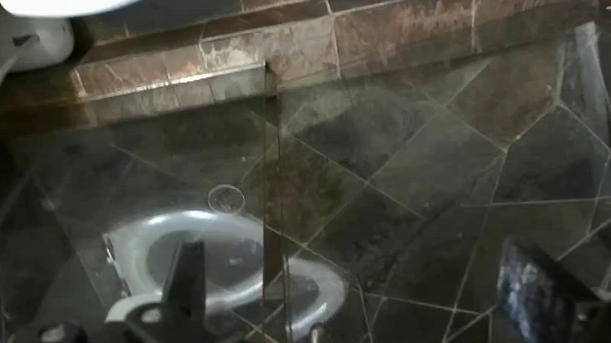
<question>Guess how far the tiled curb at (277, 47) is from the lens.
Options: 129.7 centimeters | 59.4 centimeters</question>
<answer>129.7 centimeters</answer>
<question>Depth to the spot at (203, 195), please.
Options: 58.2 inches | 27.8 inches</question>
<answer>58.2 inches</answer>
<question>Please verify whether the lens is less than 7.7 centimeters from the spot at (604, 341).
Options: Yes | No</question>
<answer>No</answer>
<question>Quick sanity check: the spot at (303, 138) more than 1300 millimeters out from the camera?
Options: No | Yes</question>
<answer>Yes</answer>
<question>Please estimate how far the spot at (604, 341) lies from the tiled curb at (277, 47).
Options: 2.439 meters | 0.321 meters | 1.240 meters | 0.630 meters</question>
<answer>1.240 meters</answer>
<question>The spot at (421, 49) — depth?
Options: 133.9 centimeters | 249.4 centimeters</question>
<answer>133.9 centimeters</answer>
